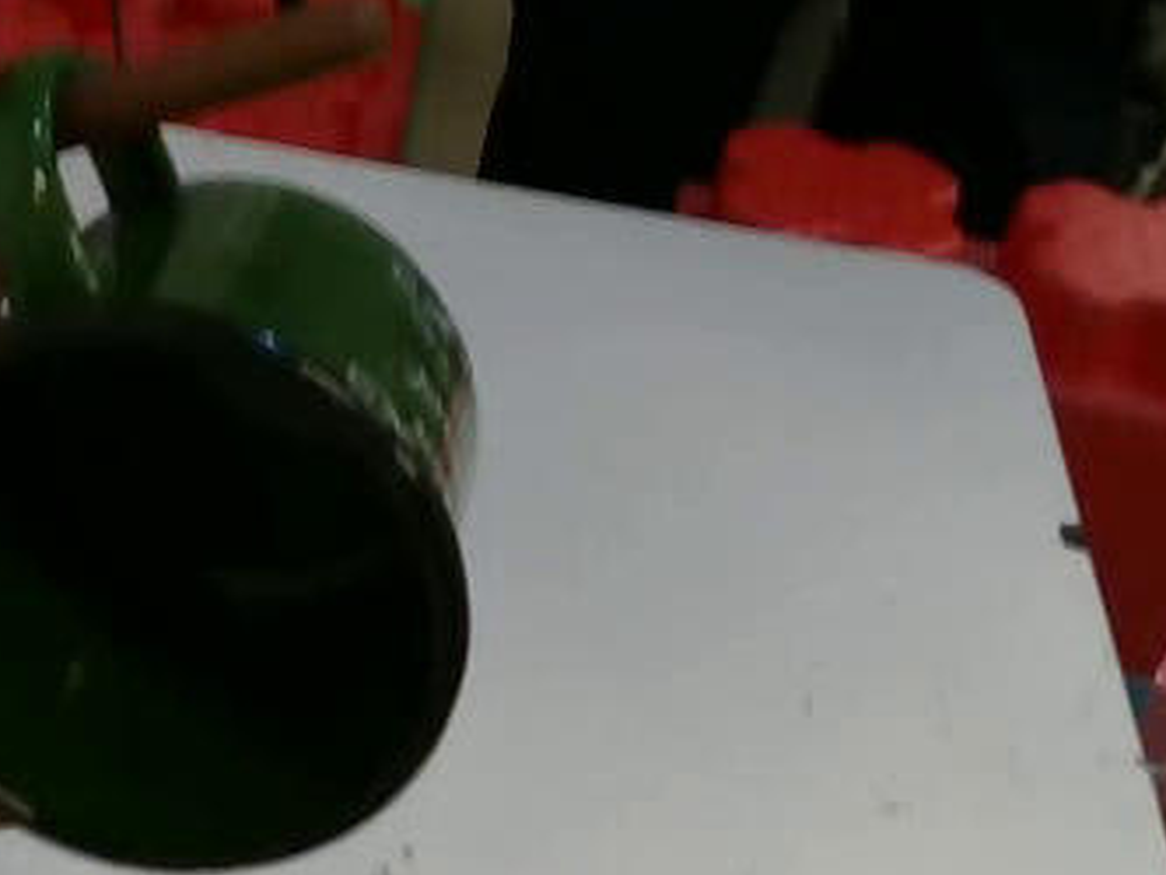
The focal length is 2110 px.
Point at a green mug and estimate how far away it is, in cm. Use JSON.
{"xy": [155, 586], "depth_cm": 37.1}
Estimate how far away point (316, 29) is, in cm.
27.9
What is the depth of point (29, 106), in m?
0.285
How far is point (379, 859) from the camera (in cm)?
59.8
